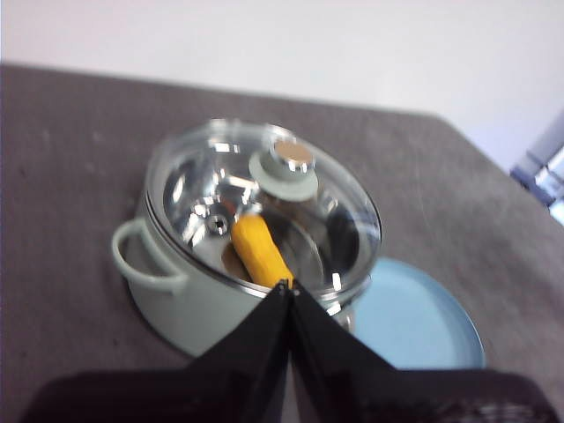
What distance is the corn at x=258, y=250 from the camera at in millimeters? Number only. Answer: 412
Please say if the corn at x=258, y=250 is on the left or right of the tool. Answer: left
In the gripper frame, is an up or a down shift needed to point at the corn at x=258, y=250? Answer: down
